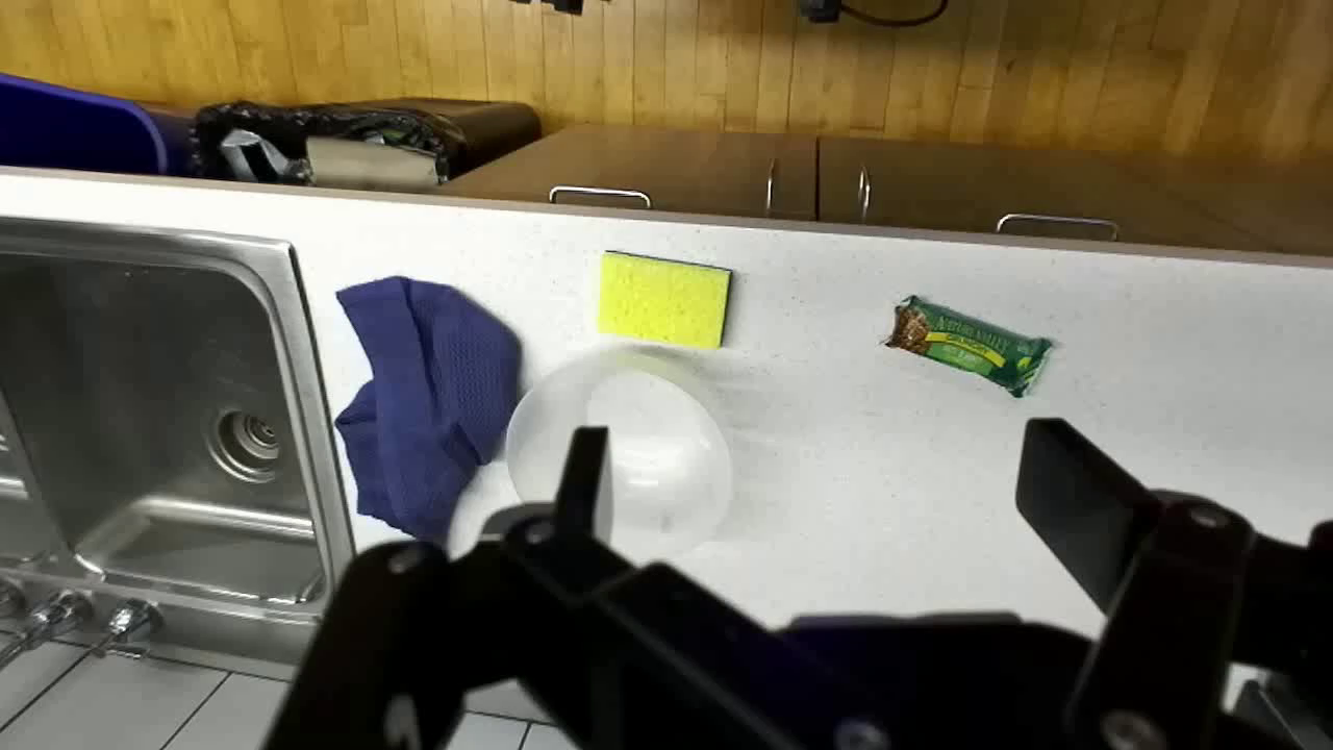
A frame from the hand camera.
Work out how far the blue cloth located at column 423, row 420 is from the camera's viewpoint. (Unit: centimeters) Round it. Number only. 71
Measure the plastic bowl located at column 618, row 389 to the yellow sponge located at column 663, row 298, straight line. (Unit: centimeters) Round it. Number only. 11
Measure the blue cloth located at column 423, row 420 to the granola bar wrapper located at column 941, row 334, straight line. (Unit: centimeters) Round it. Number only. 47
